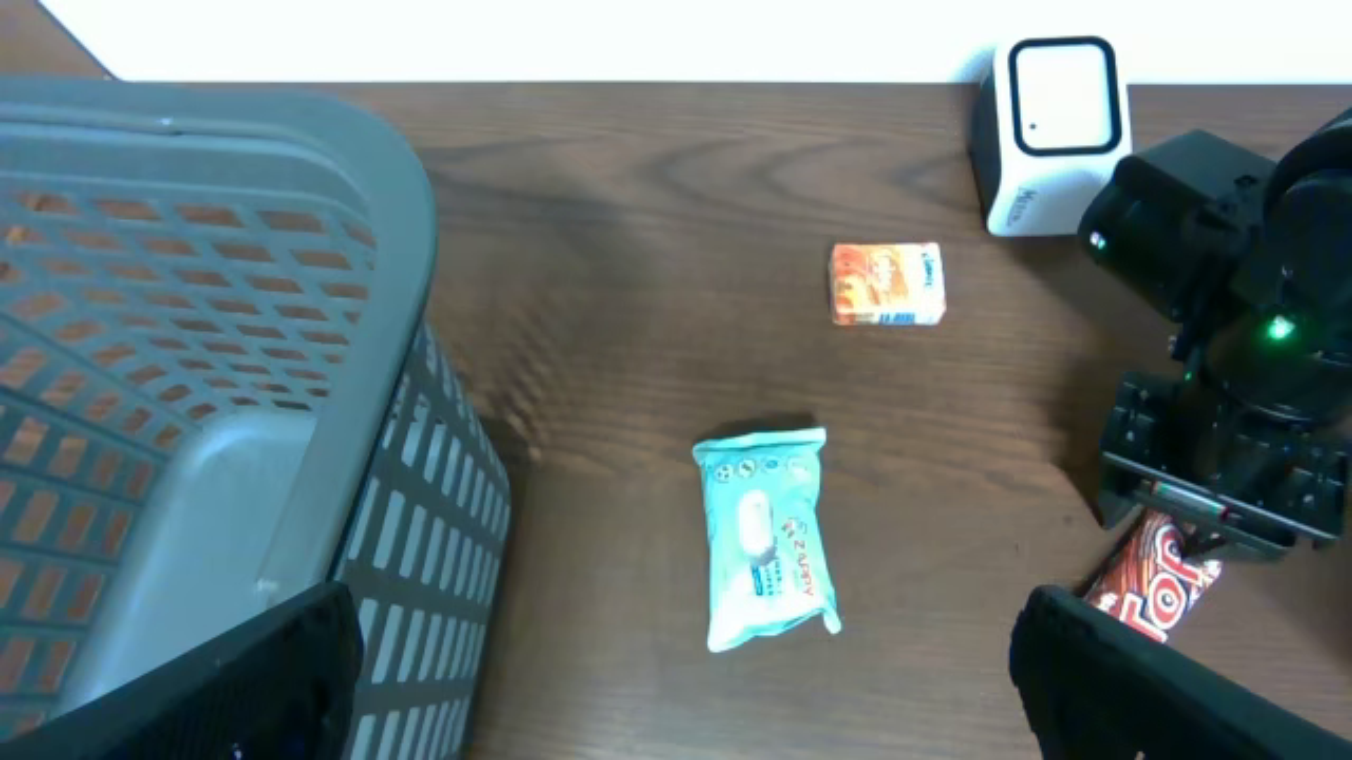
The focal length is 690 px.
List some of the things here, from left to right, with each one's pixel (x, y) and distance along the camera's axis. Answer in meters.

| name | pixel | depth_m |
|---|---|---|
| gray plastic basket | [224, 391] | 0.427 |
| light blue snack packet | [761, 490] | 0.415 |
| orange and white packet | [888, 283] | 0.474 |
| white and black box | [1050, 125] | 0.466 |

